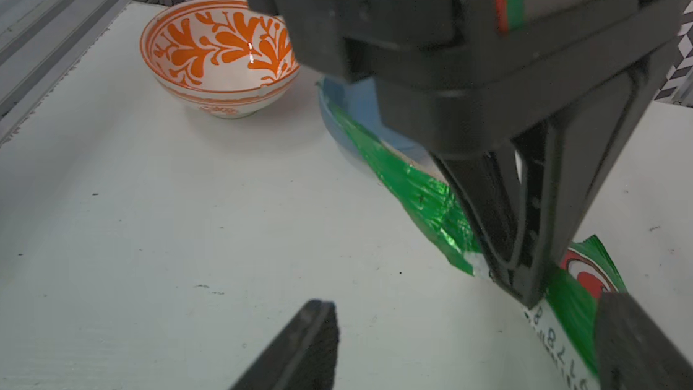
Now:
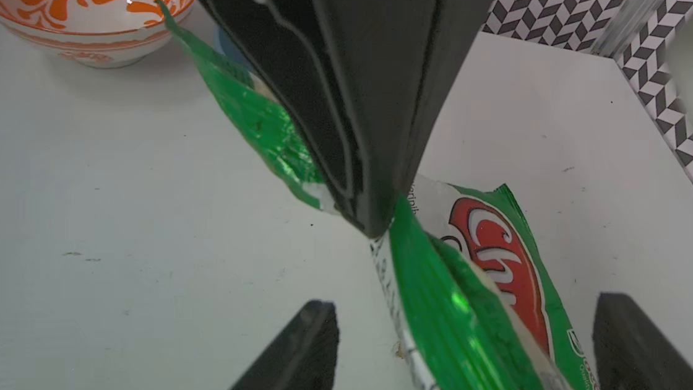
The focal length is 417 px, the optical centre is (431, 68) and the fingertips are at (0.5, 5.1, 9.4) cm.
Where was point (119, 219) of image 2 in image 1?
[238, 257]
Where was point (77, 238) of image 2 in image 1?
[205, 272]
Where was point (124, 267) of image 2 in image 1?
[241, 301]
